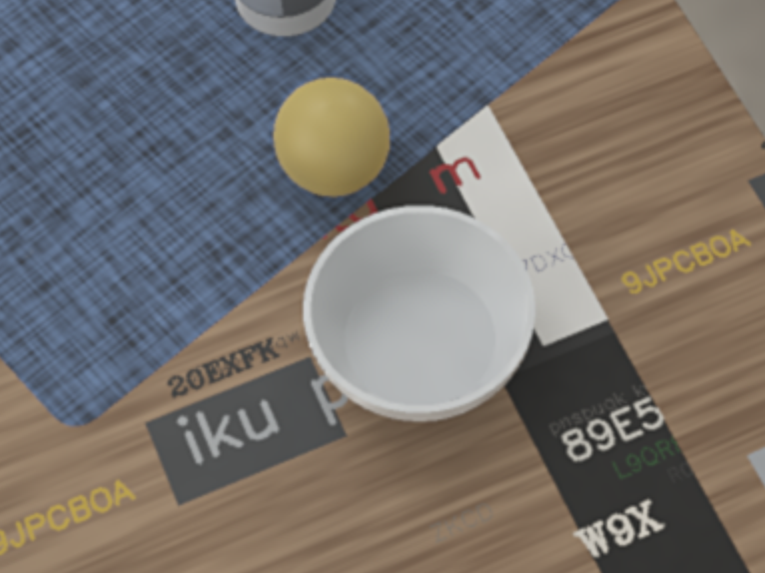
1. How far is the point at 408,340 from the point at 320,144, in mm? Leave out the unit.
101
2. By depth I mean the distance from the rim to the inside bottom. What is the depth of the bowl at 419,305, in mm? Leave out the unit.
33
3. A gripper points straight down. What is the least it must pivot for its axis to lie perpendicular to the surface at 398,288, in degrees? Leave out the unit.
0
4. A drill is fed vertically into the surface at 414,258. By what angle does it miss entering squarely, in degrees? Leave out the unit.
53
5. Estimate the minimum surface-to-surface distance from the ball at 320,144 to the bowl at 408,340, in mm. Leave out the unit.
27
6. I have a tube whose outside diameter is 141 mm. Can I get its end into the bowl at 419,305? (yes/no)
no
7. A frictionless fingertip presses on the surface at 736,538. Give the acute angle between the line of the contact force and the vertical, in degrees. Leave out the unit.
0
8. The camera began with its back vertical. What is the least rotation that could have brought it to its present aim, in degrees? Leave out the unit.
62
